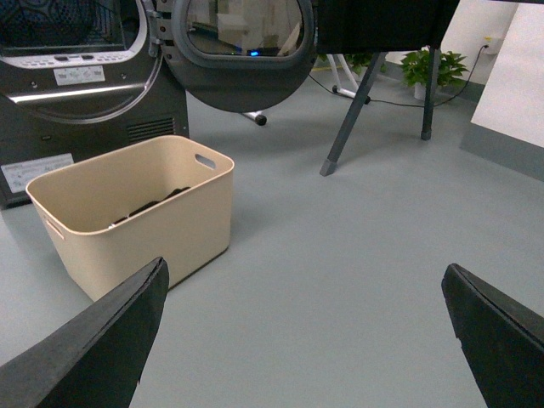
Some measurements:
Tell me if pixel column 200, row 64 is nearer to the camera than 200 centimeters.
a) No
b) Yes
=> b)
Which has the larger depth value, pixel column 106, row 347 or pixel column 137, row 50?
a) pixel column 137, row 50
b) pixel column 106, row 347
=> a)
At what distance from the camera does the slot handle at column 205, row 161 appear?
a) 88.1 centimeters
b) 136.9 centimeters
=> a)
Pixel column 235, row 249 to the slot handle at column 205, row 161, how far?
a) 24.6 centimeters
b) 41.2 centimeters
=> a)
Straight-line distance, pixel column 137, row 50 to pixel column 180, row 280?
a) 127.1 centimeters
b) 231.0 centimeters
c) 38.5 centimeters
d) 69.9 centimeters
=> d)
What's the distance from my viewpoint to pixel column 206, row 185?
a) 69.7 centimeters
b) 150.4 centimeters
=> a)
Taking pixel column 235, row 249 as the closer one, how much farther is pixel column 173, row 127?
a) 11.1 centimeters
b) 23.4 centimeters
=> b)
